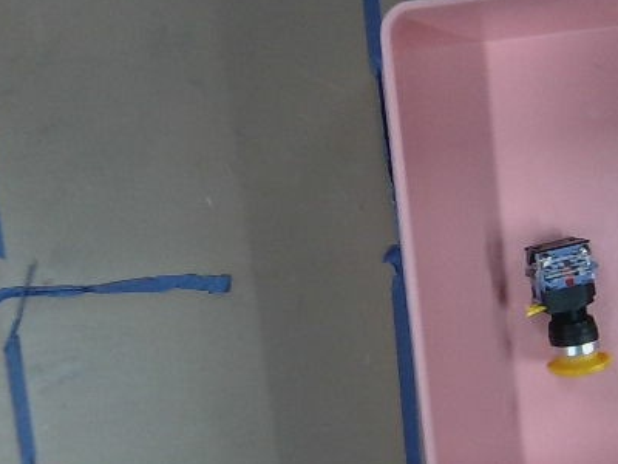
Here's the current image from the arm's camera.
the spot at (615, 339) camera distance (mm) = 438
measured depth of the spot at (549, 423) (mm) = 442
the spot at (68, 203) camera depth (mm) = 435
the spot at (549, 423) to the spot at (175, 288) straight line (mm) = 247
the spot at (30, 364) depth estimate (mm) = 446
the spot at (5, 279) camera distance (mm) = 440
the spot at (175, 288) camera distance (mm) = 439
